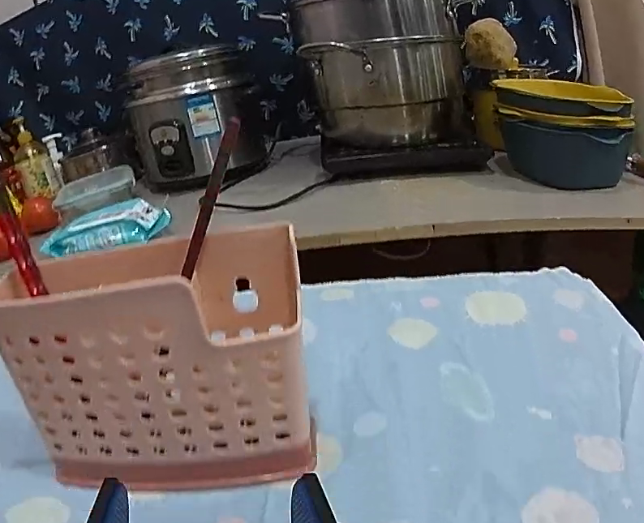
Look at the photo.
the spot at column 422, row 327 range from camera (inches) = 17.0
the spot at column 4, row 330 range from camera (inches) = 9.5
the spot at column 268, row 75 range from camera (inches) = 43.0
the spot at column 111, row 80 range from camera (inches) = 42.7
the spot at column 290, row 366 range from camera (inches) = 10.4
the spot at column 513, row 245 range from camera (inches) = 25.9
